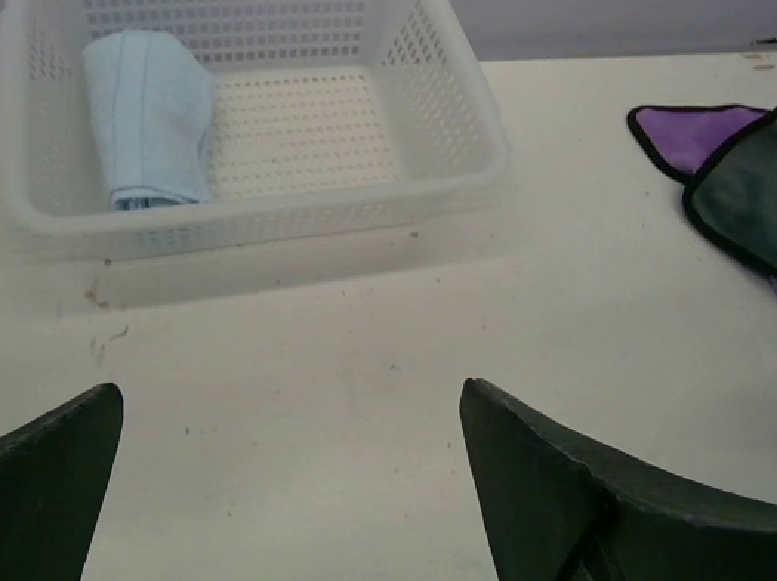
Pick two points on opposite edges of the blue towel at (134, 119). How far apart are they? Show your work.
True size ≈ 9.6 cm
Opposite edges: (91, 125), (210, 110)
Size in the image = √((210 - 91)² + (125 - 110)²) = 120 px
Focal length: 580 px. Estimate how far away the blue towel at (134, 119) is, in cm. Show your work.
Depth = focal length × true size / size in the image = 580 × 9.6 / 120 = 46.4 cm
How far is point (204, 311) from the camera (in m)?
0.444
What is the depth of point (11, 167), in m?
0.362
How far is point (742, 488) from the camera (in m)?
0.433
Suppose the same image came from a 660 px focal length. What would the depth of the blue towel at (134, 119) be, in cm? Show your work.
Depth = focal length × true size / size in the image = 660 × 9.6 / 120 = 52.8 cm
